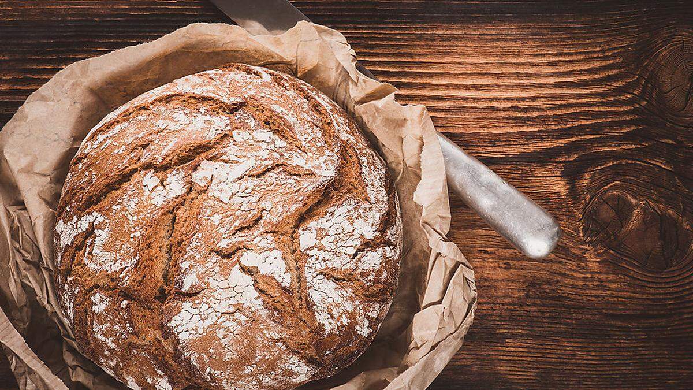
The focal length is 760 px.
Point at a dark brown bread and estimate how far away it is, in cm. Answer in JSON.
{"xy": [226, 237], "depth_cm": 40.9}
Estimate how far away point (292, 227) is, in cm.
41.5
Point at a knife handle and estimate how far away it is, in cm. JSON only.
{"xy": [496, 200], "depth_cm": 47.1}
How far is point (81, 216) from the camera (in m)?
0.424
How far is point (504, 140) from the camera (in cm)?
52.4
